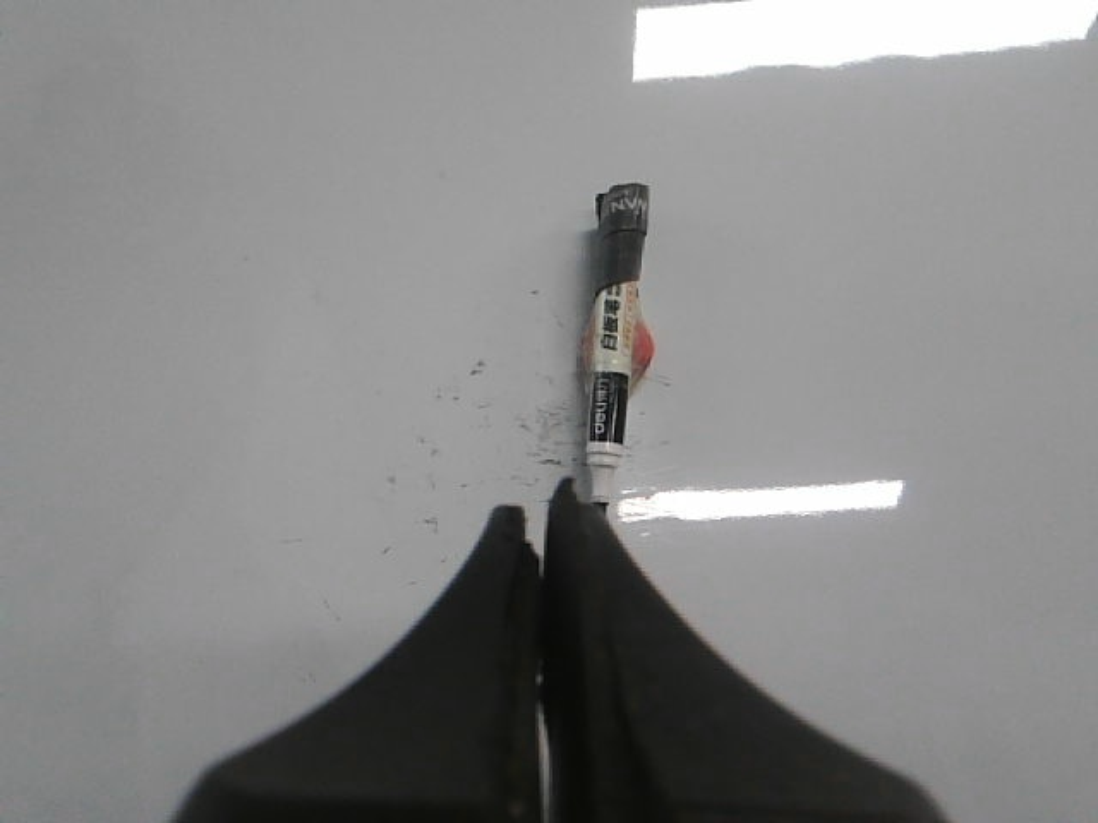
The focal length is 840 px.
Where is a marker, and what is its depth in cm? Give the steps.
Pixel: (620, 347)
Edges: (618, 186), (618, 465)
Size in the image = 465 - 186 = 279 px
Actual size: about 11.4 cm
Depth = focal length * actual size / size in the image = 840 * 11.4 / 279 = 34.3 cm
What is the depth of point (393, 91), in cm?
38.5
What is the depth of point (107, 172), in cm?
37.9
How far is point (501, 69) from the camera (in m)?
0.39
